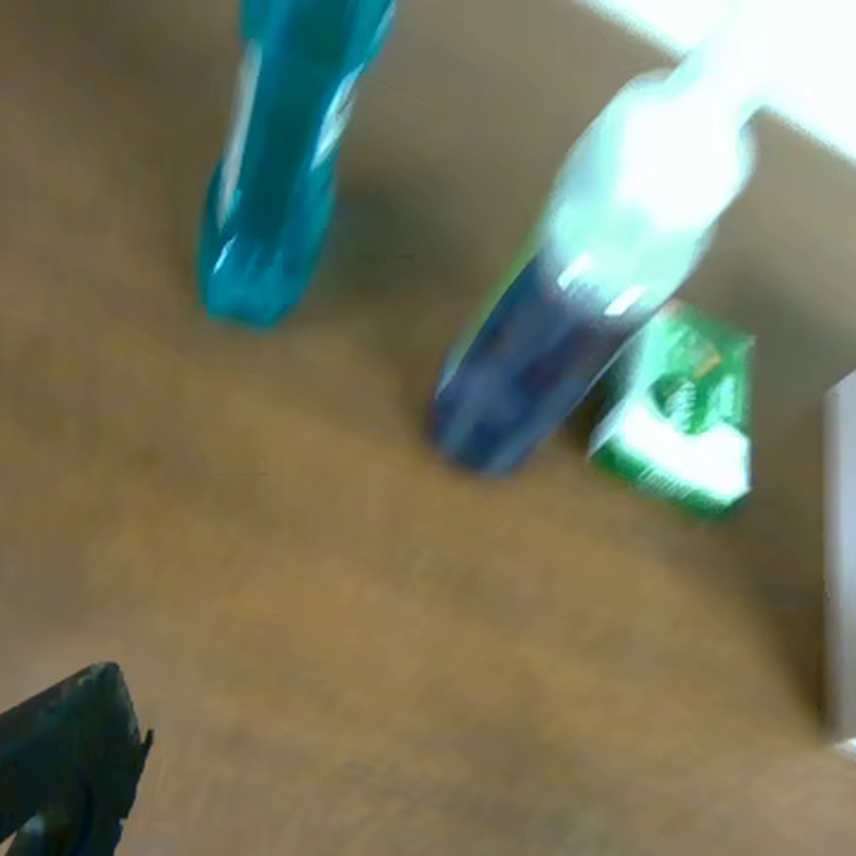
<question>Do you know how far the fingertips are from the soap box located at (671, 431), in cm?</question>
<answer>20.3 centimetres.</answer>
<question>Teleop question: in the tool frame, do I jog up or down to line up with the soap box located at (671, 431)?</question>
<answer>Down.</answer>
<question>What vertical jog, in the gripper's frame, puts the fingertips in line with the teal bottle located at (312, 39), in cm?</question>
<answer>Up by 7.5 centimetres.</answer>
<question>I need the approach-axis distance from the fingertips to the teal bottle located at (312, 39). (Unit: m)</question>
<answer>0.134 metres.</answer>
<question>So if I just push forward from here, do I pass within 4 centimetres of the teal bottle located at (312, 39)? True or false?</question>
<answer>False.</answer>
